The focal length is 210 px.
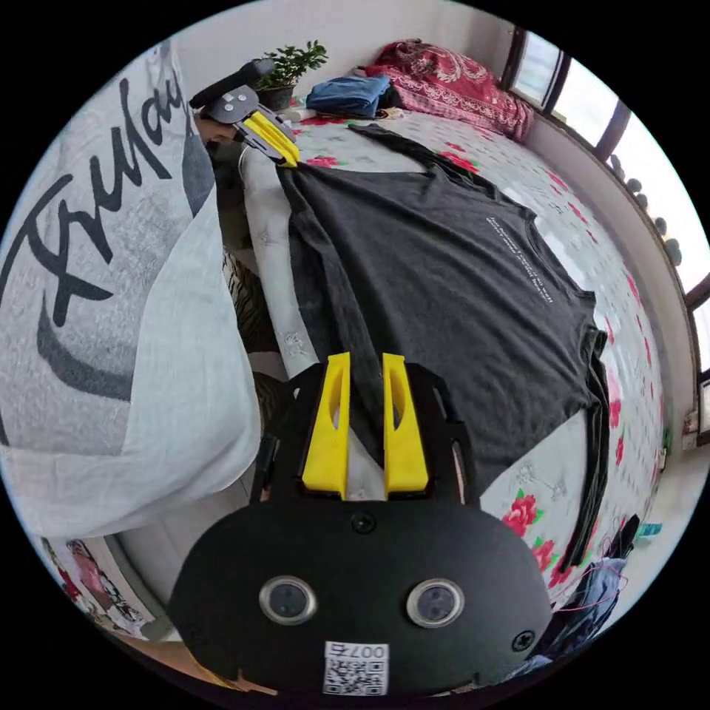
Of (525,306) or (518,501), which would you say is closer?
(518,501)

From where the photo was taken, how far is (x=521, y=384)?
0.228 m

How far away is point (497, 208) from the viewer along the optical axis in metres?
0.296

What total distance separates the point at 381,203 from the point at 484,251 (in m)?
0.176

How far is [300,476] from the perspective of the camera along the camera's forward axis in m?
0.061

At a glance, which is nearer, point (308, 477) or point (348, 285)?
point (308, 477)

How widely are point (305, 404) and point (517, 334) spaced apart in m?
0.305

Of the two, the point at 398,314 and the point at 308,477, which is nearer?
the point at 308,477

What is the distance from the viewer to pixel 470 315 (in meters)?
0.242

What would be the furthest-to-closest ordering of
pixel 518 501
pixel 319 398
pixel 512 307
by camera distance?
pixel 512 307
pixel 518 501
pixel 319 398

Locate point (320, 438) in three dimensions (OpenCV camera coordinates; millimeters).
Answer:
(-13, 28, 72)

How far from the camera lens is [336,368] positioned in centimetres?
10.4

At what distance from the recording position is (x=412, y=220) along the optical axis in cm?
25.3

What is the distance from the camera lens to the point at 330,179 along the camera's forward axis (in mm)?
258

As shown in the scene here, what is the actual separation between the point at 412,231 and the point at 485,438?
0.286 metres

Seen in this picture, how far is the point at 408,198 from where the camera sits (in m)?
0.265

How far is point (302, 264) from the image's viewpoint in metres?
0.233

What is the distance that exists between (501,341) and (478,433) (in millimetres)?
128

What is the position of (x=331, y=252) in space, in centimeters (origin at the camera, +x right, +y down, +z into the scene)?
(-2.9, -13.1, 22.4)

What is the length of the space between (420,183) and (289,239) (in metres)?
0.265

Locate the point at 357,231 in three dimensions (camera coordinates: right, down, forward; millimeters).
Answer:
(2, -169, 233)

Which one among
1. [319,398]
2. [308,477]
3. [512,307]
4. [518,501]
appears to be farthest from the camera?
[512,307]

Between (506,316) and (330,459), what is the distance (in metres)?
0.306
